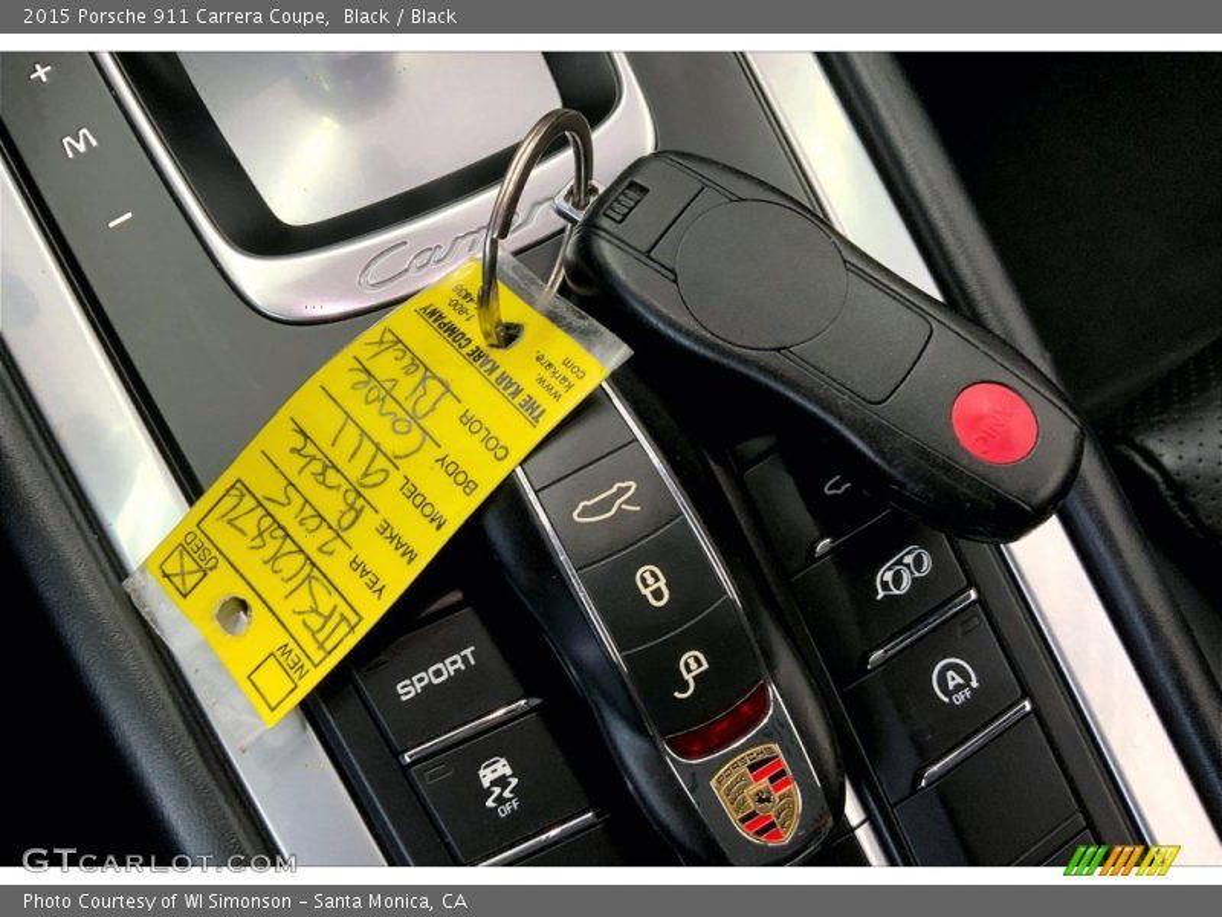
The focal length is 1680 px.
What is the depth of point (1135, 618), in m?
0.262
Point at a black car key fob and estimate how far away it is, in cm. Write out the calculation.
Location: (831, 341)
Endpoints: (598, 199), (1065, 492)
Size in the image = sqrt((1065 - 598)**2 + (492 - 199)**2) = 551 px
Real size ~ 7.4 cm
Distance from the camera = focal length * real size / size in the image = 1680 * 7.4 / 551 = 22.6 cm
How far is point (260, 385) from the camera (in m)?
0.247
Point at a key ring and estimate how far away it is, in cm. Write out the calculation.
Location: (514, 194)
Endpoints: (480, 332), (572, 112)
Size in the image = sqrt((572 - 480)**2 + (332 - 112)**2) = 238 px
Real size ~ 3.2 cm
Distance from the camera = focal length * real size / size in the image = 1680 * 3.2 / 238 = 22.6 cm
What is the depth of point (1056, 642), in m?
0.258
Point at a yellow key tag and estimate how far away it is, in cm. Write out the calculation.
Location: (367, 480)
Endpoints: (206, 636), (564, 301)
Size in the image = sqrt((564 - 206)**2 + (636 - 301)**2) = 490 px
Real size ~ 6.7 cm
Distance from the camera = focal length * real size / size in the image = 1680 * 6.7 / 490 = 23.0 cm
